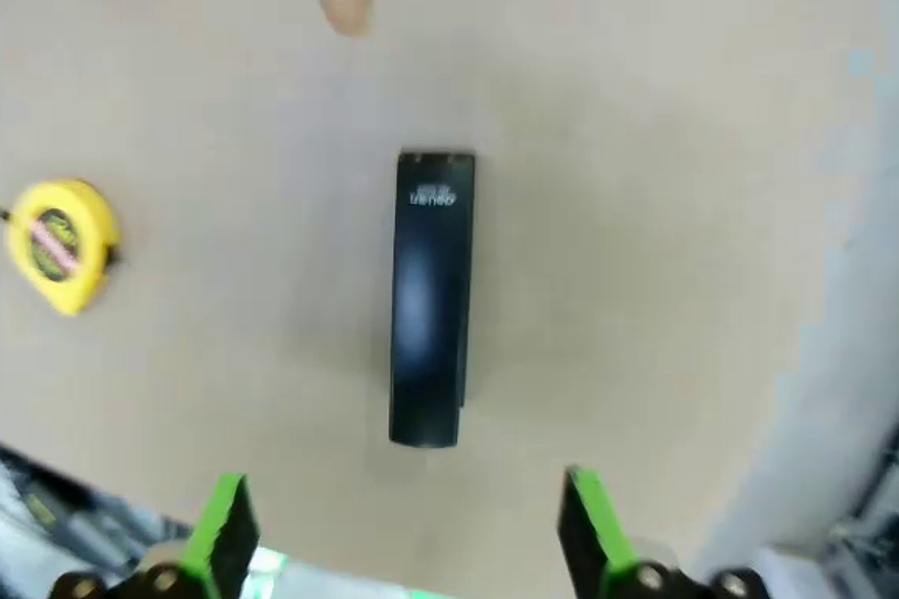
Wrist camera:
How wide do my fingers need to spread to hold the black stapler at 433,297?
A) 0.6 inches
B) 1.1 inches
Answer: B
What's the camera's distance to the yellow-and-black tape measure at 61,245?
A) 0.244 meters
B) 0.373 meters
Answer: A
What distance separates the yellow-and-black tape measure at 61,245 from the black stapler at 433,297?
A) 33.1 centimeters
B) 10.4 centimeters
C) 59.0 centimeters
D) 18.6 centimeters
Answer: D
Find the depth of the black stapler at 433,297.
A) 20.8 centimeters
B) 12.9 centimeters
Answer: A
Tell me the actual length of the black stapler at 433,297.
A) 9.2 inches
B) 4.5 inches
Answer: B
